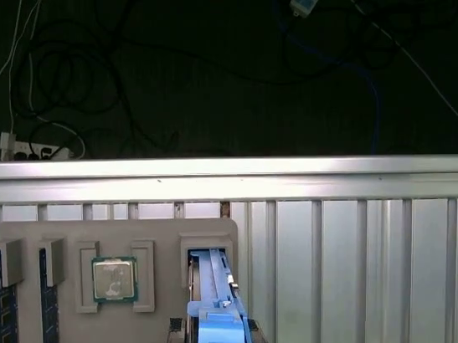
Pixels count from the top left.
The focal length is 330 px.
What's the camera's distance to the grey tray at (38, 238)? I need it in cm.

27.7 cm.

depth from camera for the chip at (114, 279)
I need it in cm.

27.0 cm.

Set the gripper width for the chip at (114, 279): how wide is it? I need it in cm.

3.5 cm.

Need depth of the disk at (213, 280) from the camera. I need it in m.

0.187 m.

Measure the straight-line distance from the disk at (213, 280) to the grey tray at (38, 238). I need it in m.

0.169 m.

